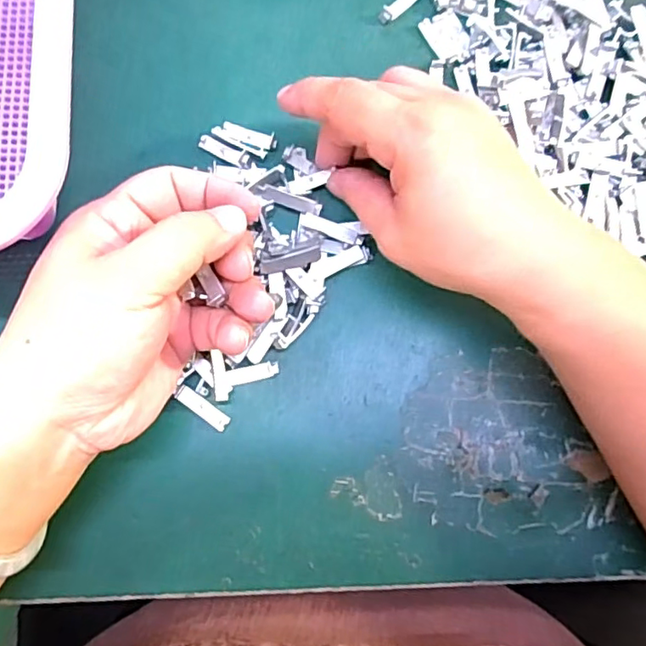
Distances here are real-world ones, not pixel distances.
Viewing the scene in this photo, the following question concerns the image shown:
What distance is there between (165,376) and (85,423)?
3.5cm

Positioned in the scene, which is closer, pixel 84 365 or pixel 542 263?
pixel 84 365

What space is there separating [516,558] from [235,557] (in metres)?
0.12

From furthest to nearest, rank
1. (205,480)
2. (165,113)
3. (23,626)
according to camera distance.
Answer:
(23,626), (165,113), (205,480)

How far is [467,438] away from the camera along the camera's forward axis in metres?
0.27

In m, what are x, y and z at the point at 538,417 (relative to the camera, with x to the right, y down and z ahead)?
(0.099, 0.043, 0.273)

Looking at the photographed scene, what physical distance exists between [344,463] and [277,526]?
0.04 m

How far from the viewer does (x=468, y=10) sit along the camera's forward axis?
30.1 cm

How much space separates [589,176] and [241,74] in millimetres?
182

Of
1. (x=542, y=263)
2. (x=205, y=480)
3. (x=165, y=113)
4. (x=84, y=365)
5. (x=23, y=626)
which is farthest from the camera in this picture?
(x=23, y=626)

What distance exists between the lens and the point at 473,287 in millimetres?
229

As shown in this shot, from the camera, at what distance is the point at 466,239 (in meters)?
0.21

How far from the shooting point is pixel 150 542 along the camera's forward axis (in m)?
0.25

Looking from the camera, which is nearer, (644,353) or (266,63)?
(644,353)

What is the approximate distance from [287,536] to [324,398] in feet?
0.20

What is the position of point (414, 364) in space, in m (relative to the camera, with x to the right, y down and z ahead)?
(0.043, 0.019, 0.272)

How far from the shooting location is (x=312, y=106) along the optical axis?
23.3 centimetres

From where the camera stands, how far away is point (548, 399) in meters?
0.27

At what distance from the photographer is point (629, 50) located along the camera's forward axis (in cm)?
30.2

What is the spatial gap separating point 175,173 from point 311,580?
0.18 meters

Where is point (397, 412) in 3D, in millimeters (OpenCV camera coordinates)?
(34, 41, 268)

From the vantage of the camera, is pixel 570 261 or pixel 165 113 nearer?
pixel 570 261

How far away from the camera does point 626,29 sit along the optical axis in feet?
0.99
